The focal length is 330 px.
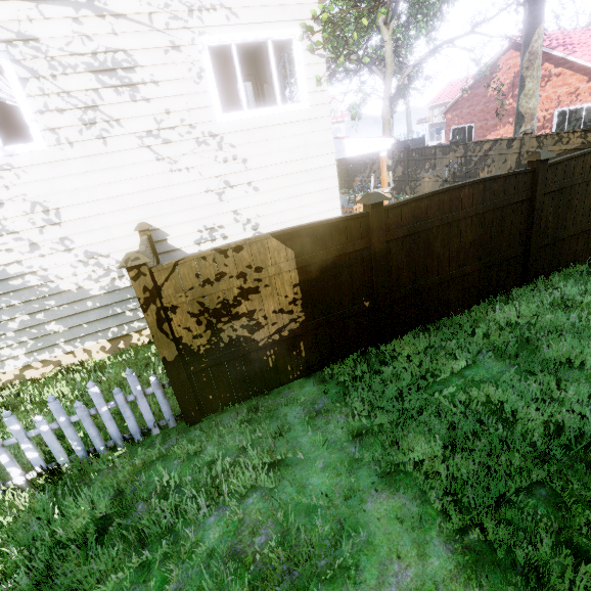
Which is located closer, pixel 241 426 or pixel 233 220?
pixel 241 426

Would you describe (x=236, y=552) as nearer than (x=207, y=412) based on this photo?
Yes

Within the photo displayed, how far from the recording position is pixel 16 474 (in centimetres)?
406

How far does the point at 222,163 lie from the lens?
260 inches

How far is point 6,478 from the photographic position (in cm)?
412

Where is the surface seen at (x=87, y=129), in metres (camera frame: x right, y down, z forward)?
(-3.66, -2.91, 5.55)

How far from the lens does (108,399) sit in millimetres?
5386

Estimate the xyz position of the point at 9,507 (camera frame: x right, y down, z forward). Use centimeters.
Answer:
(-352, 260, 395)

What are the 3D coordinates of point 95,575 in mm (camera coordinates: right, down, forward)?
(-1870, 2603, 3039)

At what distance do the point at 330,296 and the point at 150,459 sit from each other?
3287 mm

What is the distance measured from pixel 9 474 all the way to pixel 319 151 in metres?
7.79

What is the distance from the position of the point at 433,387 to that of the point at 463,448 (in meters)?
1.01

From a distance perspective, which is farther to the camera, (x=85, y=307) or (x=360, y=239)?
(x=85, y=307)

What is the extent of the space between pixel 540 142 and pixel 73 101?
13710 mm

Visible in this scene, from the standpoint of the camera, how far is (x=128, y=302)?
6.74 m

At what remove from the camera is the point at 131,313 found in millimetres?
6836

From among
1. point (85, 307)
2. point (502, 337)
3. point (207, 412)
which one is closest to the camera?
point (207, 412)

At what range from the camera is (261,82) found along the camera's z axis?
9827 millimetres

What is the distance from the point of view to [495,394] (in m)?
4.32

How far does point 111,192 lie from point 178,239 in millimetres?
1459

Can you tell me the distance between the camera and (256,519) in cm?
334

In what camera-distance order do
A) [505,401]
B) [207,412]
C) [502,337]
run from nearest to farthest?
[505,401], [207,412], [502,337]

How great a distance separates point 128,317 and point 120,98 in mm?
4146
